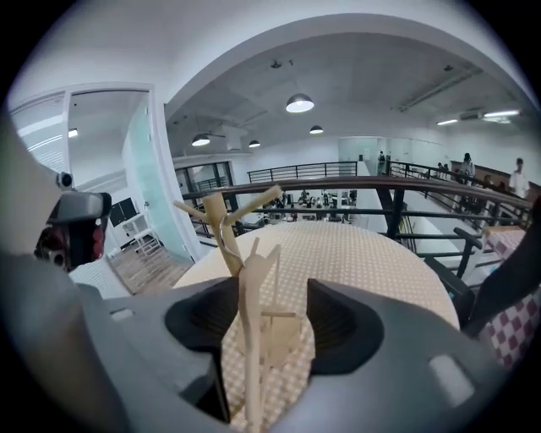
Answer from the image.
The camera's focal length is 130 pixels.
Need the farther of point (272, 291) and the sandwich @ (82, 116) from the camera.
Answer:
I can't tell, because I don't see any sandwich.
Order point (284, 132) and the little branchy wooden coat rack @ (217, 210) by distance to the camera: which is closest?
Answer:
The little branchy wooden coat rack @ (217, 210).
